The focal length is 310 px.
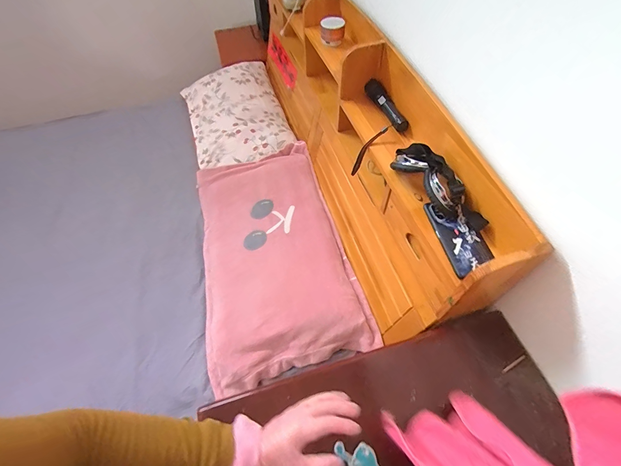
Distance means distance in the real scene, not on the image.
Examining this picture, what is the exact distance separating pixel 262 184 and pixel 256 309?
19.73 inches

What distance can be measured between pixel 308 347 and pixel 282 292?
0.164m

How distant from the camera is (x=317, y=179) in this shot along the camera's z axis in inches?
44.65

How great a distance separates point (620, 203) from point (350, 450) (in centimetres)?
130.5

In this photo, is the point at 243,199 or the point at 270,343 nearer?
the point at 270,343

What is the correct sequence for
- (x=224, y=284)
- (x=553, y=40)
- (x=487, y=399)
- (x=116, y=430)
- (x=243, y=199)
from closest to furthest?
(x=116, y=430)
(x=487, y=399)
(x=224, y=284)
(x=243, y=199)
(x=553, y=40)

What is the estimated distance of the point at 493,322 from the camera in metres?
0.604

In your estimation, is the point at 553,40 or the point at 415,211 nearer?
the point at 415,211

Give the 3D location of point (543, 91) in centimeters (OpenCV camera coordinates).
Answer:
(109.0, -66.1, 144.7)

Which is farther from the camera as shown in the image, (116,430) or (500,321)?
(500,321)

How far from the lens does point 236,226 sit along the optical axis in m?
1.076

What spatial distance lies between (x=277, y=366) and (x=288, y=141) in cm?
82.5

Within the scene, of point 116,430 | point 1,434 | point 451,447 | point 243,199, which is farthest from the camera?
point 243,199

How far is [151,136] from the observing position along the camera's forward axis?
1.459 m

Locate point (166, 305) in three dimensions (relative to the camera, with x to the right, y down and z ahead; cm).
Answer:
(-46.5, 23.6, 100.3)

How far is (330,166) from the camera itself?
3.436 feet

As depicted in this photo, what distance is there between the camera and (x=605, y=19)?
125.1 centimetres

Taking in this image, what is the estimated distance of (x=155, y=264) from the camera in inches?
44.43

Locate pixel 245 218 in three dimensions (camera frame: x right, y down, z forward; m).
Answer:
(-0.228, -0.051, 1.087)

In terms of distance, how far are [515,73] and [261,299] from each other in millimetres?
1691

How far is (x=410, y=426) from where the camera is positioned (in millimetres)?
492

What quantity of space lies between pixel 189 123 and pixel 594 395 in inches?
62.38

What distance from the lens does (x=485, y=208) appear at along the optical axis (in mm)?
561
